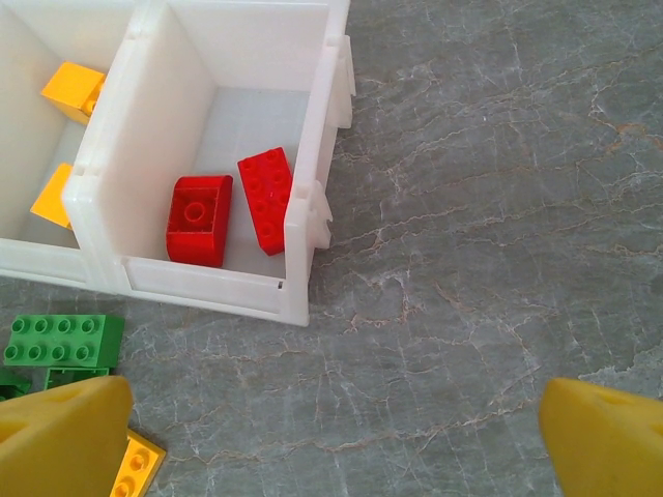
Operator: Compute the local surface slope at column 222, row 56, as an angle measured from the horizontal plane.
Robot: 90 degrees
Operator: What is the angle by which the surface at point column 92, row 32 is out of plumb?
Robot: 3 degrees
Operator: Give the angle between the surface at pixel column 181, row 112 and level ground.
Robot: 89 degrees
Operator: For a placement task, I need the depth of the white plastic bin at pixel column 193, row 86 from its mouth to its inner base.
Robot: 8 centimetres
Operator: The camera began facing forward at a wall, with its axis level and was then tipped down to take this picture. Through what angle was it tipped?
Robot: 71 degrees
